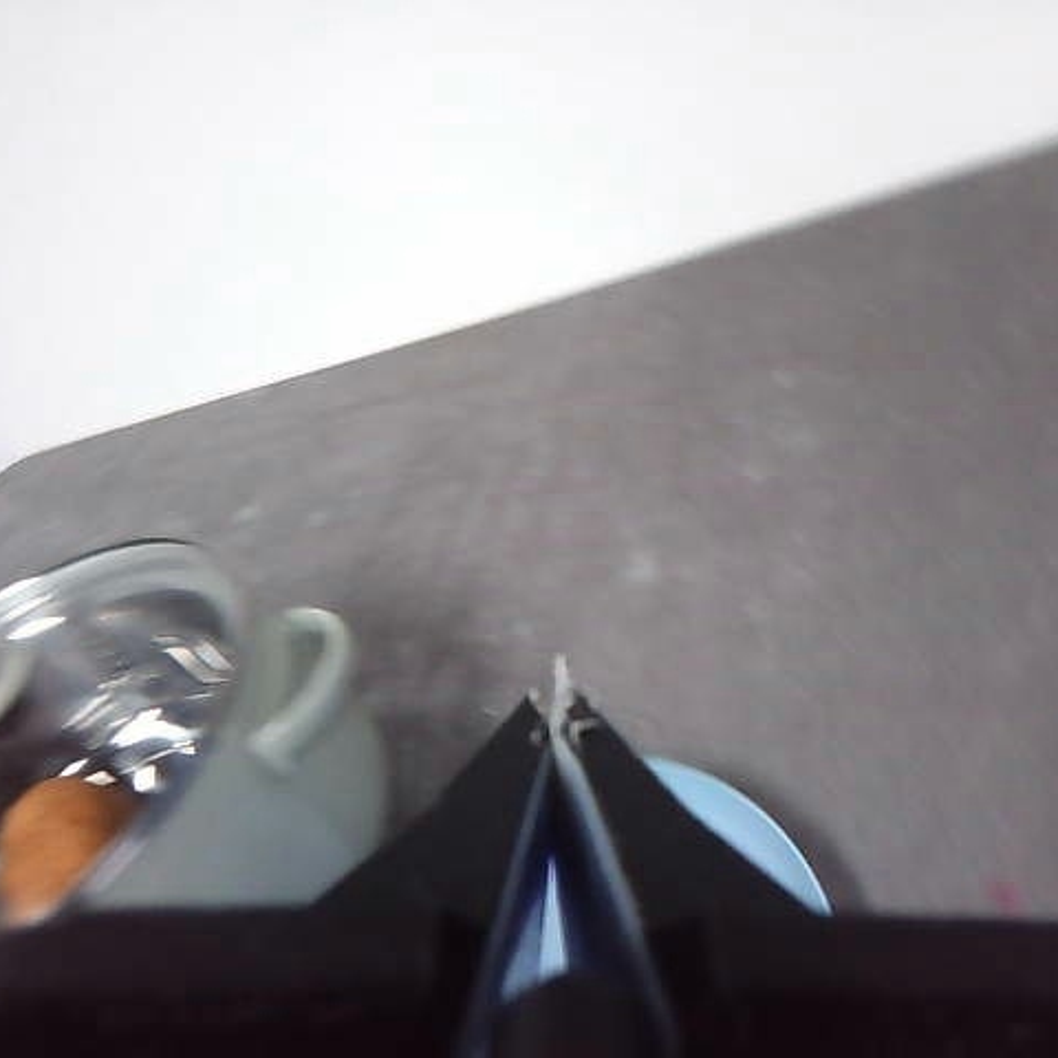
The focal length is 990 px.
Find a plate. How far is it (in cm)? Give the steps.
Pixel: (770, 847)
Edge pixels: (662, 758), (823, 889)
Apparent size = sqrt((823 - 662)^2 + (889 - 758)^2) = 208 px
Physical size: about 8.3 cm
Depth = focal length * physical size / apparent size = 990 * 8.3 / 208 = 39.5 cm
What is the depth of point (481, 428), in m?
0.716
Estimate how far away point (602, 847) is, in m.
0.088
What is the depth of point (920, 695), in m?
0.415
